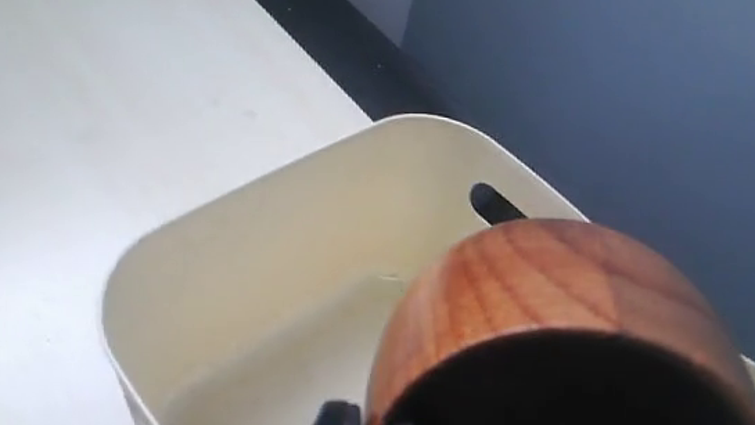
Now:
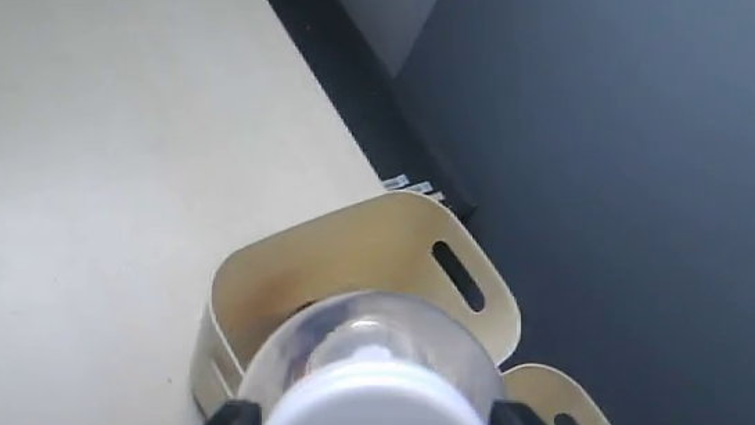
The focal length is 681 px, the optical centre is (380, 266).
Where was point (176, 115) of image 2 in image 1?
[107, 103]
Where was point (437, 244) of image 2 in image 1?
[476, 190]
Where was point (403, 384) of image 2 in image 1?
moved
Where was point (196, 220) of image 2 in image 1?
[141, 228]
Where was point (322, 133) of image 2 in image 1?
[304, 96]
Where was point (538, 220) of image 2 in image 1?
[607, 169]
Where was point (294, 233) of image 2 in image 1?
[249, 200]
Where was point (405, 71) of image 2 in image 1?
[410, 34]
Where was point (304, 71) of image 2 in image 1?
[272, 29]
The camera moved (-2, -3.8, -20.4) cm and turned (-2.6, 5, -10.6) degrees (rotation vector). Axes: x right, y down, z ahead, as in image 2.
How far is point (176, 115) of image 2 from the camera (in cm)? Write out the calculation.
In image 1: (107, 103)
Lens distortion: small
With the camera's turn undone = (107, 103) rotated by (2.6, -5, 10.6) degrees = (71, 7)
Disparity in y = 7 - 115 = -108 px
Pixels from centre = 7 - 266 = -259 px
Depth = (focal length * move down - pixels from centre * move ahead) / disparity = (681 * (-3.8) - (-259) * (-20.4)) / (-108) = (-2587.8 - 5283.6) / (-108) = -7871.4 / (-108) = 72.9 cm
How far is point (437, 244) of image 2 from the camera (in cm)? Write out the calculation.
In image 1: (476, 190)
Lens distortion: small
With the camera's turn undone = (476, 190) rotated by (2.6, -5, 10.6) degrees = (432, 173)
Disparity in y = 173 - 244 = -71 px
Pixels from centre = 173 - 266 = -93 px
Depth = (focal length * move down - pixels from centre * move ahead) / disparity = (681 * (-3.8) - (-93) * (-20.4)) / (-71) = (-2587.8 - 1897.2) / (-71) = -4485 / (-71) = 63.2 cm
